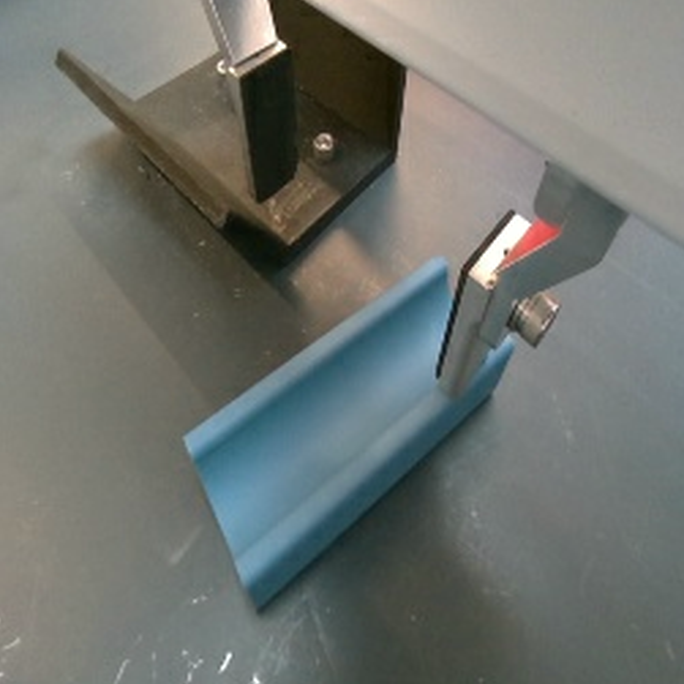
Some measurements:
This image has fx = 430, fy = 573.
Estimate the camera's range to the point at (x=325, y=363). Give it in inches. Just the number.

5.3

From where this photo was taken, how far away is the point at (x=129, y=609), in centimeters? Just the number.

12.1

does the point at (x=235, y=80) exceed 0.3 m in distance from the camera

no

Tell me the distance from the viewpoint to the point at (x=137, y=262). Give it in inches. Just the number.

7.1

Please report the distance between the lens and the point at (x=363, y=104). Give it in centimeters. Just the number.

20.7

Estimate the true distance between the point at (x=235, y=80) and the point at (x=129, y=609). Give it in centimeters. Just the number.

13.4

